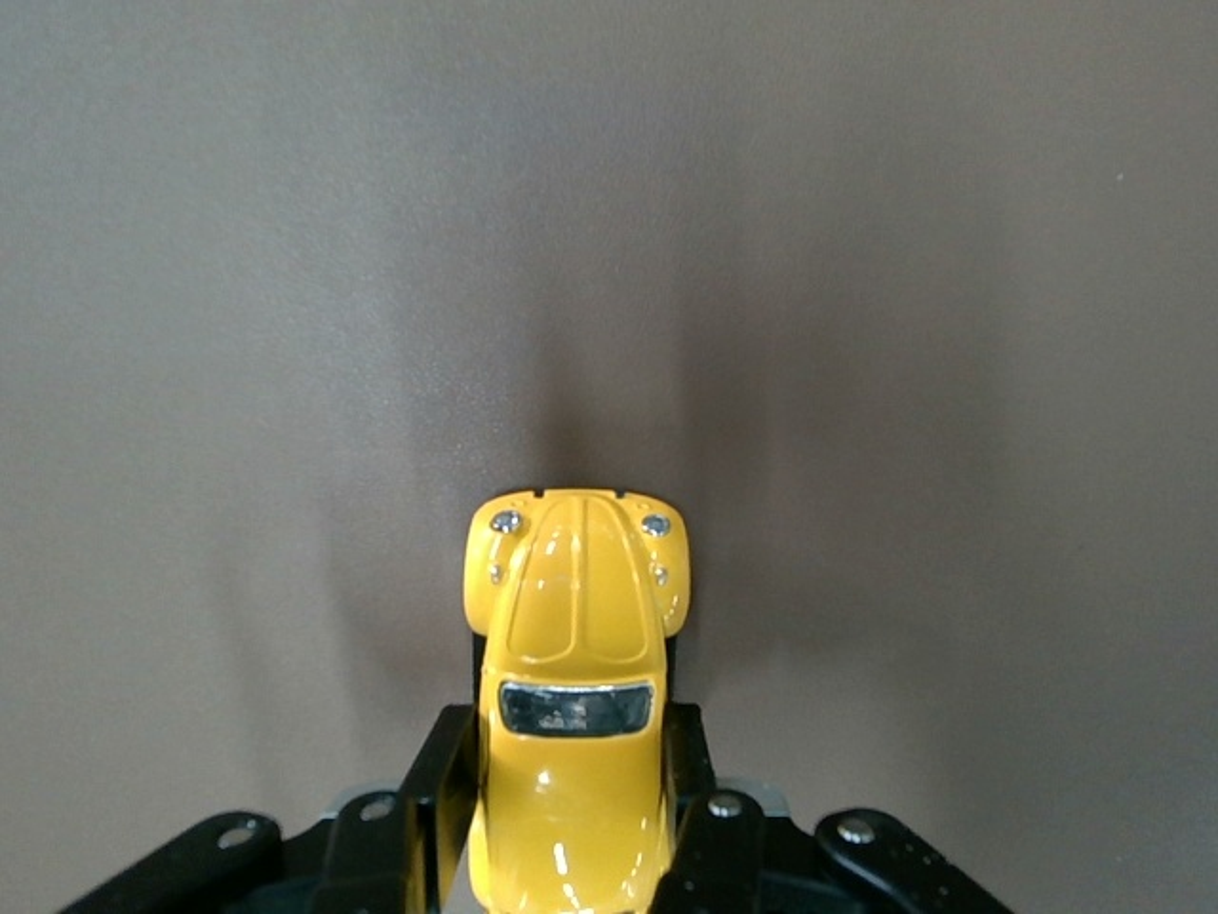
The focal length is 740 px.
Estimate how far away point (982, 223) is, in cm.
15.7
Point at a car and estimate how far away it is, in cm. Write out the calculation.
Position in the image: (573, 715)
Edge pixels: (478, 701), (665, 701)
Apparent span = 665 - 478 = 187 px
True span ≈ 3.6 cm
Depth = focal length · true span / apparent span = 740 · 3.6 / 187 = 14.2 cm
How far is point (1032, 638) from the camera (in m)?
0.175
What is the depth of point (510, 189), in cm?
15.0
